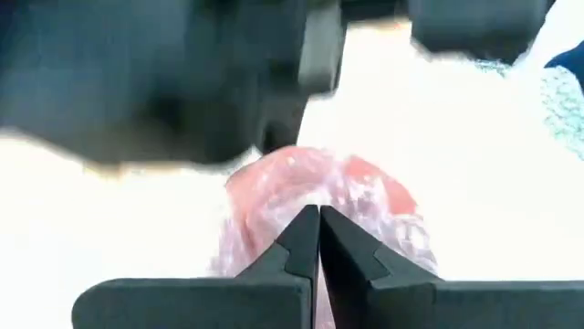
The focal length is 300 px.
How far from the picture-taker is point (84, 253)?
0.226 meters

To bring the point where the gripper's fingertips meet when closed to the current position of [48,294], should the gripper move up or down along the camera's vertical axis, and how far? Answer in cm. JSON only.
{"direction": "down", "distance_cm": 7.3}

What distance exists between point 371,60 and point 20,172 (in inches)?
14.16

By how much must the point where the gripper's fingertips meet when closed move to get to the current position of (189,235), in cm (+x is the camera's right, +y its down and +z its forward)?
(-9.2, 3.4, 12.0)

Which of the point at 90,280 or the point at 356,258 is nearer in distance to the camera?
the point at 356,258

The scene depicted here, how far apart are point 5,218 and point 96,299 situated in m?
0.306

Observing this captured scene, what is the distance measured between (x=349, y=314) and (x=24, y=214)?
0.985 ft

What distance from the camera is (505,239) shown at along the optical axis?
0.678 ft

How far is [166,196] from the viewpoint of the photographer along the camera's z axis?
9.80 inches

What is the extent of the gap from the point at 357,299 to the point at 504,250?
0.637 ft

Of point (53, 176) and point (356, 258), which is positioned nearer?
point (356, 258)

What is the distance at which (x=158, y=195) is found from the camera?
0.250m

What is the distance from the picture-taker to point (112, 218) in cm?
24.1

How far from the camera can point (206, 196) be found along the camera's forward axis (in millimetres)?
245

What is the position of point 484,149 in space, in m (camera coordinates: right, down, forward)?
(0.160, -0.015, 0.246)

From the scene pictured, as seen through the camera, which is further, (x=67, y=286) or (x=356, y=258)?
(x=67, y=286)

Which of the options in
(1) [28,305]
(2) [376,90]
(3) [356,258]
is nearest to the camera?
(3) [356,258]

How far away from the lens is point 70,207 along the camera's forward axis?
0.816ft

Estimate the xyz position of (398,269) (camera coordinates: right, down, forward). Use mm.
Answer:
(22, 21, 62)

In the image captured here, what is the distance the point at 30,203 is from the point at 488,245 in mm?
369

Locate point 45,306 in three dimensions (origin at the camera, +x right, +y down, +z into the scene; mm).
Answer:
(-176, 99, 207)

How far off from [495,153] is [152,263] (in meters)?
0.286

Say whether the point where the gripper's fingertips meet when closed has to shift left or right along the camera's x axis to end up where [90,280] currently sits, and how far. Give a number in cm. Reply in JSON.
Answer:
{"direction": "left", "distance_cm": 16.0}

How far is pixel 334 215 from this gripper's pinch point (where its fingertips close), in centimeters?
1.5

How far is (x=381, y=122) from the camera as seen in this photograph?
0.892 ft

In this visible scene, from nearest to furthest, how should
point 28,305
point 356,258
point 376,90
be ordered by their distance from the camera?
point 356,258 < point 28,305 < point 376,90

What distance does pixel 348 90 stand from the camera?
295 mm
